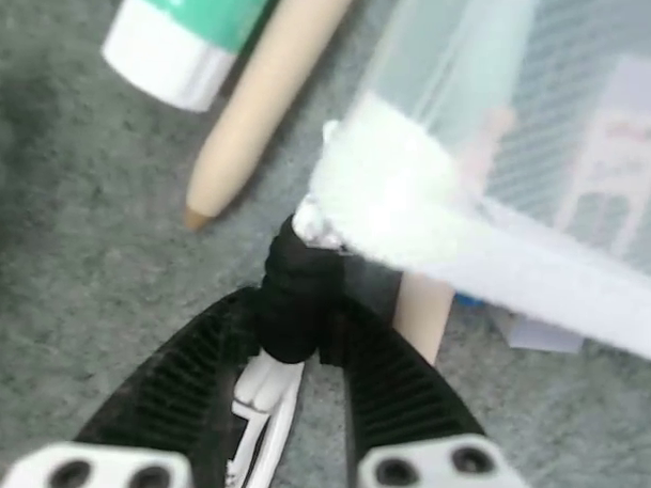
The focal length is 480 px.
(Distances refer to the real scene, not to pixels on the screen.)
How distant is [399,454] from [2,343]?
0.105 m

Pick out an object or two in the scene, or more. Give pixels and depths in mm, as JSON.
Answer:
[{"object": "glue stick", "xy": [185, 36], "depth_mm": 72}, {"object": "pencil", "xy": [267, 95], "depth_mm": 85}]

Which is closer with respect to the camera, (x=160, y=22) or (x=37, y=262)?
(x=160, y=22)

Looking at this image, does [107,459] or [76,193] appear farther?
[76,193]

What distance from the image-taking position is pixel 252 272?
0.110m

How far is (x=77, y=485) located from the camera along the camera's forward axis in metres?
0.073

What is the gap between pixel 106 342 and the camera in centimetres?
12.2

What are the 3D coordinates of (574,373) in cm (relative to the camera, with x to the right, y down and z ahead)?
(6.1, 3.1, 12.0)

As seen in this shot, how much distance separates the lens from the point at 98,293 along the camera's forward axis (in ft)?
0.377

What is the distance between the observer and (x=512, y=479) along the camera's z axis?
7.2 cm

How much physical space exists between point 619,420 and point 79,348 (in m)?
0.139

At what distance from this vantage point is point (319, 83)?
9.1 centimetres

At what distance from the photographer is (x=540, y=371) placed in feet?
0.396

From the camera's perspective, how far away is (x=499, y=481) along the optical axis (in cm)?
7.2

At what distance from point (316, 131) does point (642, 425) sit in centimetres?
11.3

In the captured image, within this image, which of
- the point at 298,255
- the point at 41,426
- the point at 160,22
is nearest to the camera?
the point at 160,22

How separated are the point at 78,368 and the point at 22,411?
0.085 feet

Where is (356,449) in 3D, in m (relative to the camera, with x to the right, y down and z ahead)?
(0.005, 0.034, 0.081)
